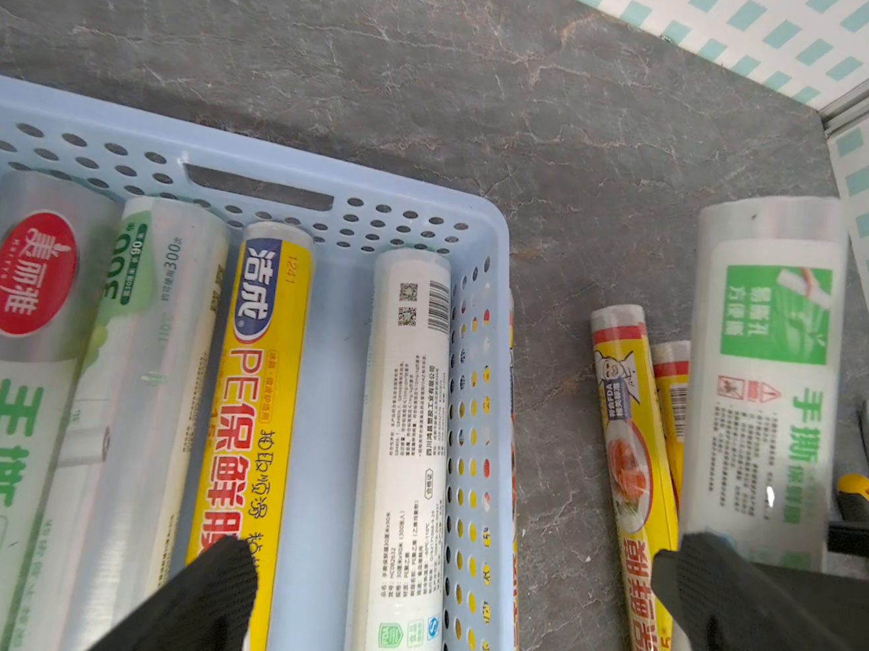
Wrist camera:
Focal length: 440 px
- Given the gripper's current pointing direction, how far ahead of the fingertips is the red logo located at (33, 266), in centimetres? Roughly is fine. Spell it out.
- Eleven centimetres
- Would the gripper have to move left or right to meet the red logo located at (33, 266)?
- Left
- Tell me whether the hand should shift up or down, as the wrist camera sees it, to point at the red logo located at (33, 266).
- Up
